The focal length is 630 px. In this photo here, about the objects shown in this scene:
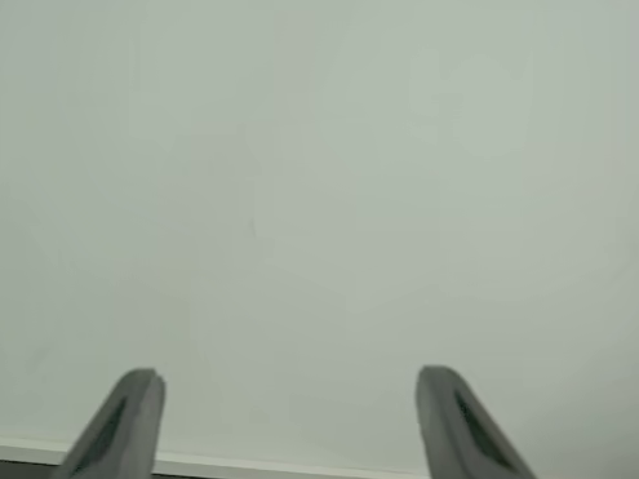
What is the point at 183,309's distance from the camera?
0.682m

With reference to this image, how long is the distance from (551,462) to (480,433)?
875 mm

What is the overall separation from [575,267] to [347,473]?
37.7cm

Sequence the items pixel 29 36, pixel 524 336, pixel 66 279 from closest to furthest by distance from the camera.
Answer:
1. pixel 29 36
2. pixel 66 279
3. pixel 524 336

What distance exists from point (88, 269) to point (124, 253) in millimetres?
42

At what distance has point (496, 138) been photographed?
676 mm

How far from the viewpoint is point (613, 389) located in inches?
32.60

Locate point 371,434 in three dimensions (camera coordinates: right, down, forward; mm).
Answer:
(67, 250, 791)

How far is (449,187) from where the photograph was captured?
68.7cm

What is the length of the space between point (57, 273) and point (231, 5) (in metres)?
0.313

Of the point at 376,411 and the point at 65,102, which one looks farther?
the point at 376,411

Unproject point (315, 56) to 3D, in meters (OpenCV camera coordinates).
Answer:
(-0.005, -0.168, 0.617)

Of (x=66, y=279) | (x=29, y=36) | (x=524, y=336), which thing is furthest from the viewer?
(x=524, y=336)

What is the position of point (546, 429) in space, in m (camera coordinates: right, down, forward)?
(0.304, 0.254, 0.836)

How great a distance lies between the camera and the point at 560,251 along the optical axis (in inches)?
29.03

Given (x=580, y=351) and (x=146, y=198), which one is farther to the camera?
(x=580, y=351)

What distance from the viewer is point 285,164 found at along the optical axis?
0.647 meters

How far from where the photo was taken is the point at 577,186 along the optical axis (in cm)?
71.2

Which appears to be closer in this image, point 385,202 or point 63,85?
point 63,85

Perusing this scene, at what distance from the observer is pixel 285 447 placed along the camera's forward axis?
2.547 feet

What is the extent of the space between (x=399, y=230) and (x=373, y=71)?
0.541 ft

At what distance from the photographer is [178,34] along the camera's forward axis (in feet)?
1.930

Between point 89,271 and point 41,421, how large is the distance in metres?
0.207
